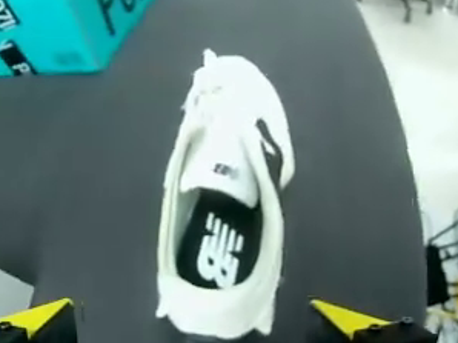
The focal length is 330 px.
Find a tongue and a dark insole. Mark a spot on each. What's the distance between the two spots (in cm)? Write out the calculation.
Tongue: at (217, 166), depth: about 22.5 cm
Dark insole: at (220, 239), depth: about 24.9 cm
Difference across the image: about 5.5 cm
Depth difference = 24.9 - 22.5 = 2.4 cm
Total distance = sqrt(difference across the image^2 + depth difference^2) = sqrt(5.5^2 + 2.4^2) = 6.0 cm
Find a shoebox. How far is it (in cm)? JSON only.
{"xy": [57, 11], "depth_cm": 34.6}
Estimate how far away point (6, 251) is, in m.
0.304
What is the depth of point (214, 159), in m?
0.228
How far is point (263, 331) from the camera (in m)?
0.237
